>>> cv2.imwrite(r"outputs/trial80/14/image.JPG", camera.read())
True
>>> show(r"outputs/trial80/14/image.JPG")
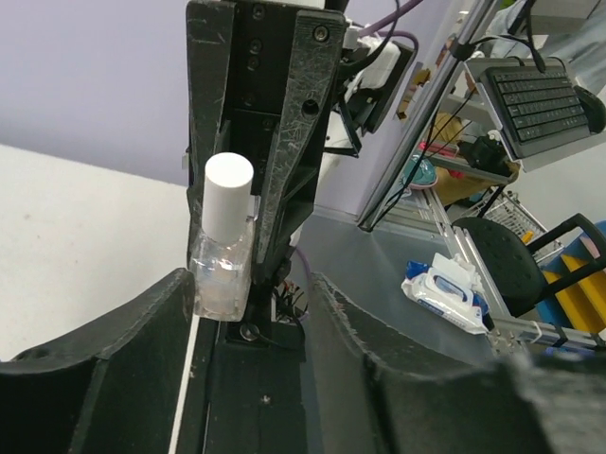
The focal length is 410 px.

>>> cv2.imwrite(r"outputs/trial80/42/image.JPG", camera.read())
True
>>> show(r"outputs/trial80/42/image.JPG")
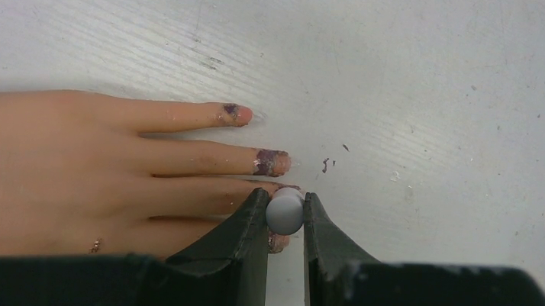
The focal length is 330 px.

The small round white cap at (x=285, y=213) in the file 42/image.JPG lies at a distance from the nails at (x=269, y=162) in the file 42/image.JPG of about 4.5 centimeters.
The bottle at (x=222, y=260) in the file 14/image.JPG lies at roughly 15.2 centimeters from the camera.
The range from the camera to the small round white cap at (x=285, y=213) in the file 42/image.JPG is 12.7 centimeters.
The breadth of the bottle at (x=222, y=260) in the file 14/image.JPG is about 2.0 centimeters.
